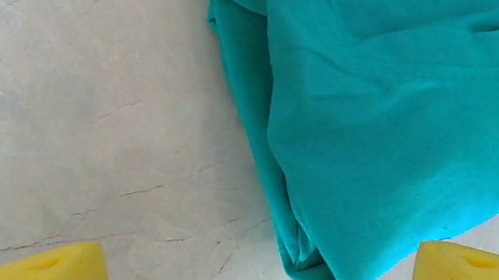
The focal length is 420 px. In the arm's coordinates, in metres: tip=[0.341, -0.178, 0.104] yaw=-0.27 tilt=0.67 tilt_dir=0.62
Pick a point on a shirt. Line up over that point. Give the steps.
Shirt: pixel (414, 116)
Going straight down, the gripper lands at: (164, 204)
Offset right in the picture: about 0.077 m
Offset up in the picture: about 0.034 m
Picture right, in the arm's axes = (cos(yaw), sin(yaw)) = (cos(-0.27), sin(-0.27)) = (0.964, -0.267)
Picture up, in the arm's axes = (-sin(yaw), cos(yaw)) = (0.267, 0.964)
Move = offset right * picture right + offset up * picture up = 0.077 * (0.964, -0.267) + 0.034 * (0.267, 0.964) = (0.083, 0.012) m
New position = tip + move = (0.341, -0.178) + (0.083, 0.012) = (0.424, -0.166) m
Distance to move = sqrt(0.083^2 + 0.012^2) = 0.084 m
Lined up before moving (within 0.02 m)? 0.084 >= 0.02, so no
